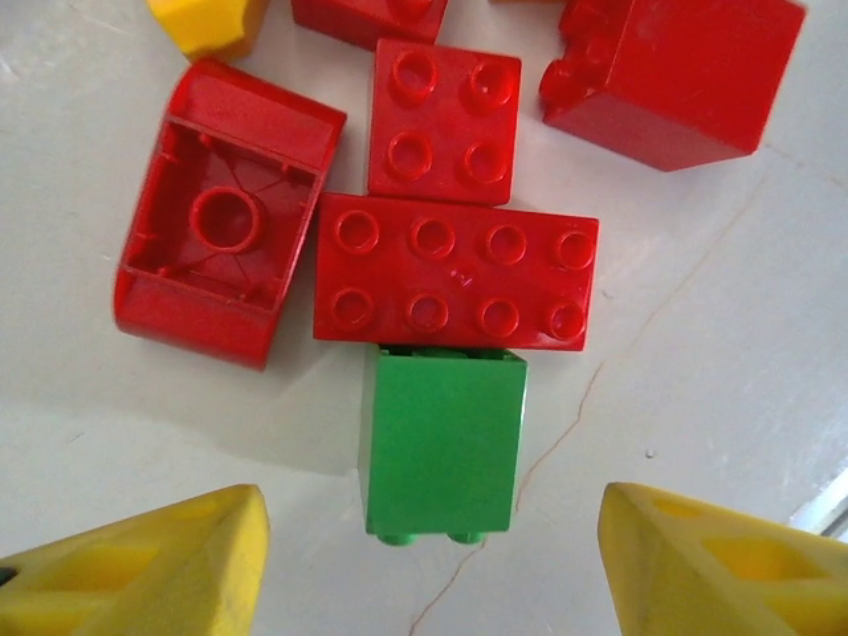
In a horizontally mirrored copy of this shot, the green brick at (443, 410) sits on which side of the red lego at (245, 146), right or left? Answer: left
To slide the yellow brick at (219, 29) toward the green brick at (443, 410), which way should I push it, right or left, from the camera's view? Answer: right
Suppose the arm on whichever side of the frame is closer handles the yellow brick at (219, 29). Is that the left-side arm? Answer: yes
To tow the red lego at (245, 146) further from the centre of the photo, which side of it should the rope be tied to, right or left? Answer: left
